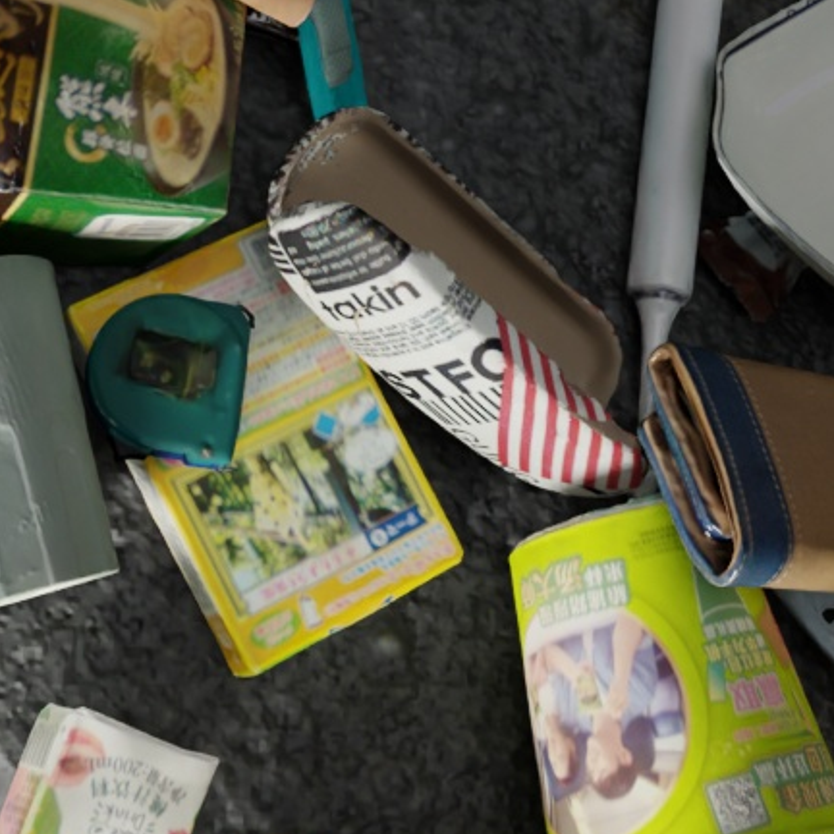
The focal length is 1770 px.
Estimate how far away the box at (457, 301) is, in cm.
61.8
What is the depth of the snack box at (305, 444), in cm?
61.7
